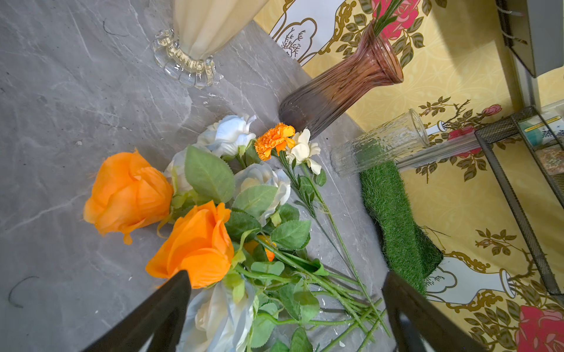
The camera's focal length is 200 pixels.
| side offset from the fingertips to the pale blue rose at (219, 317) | 5.3 centimetres to the left. |
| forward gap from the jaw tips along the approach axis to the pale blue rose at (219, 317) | 3.2 centimetres. |
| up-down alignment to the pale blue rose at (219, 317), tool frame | 8.7 centimetres down. |
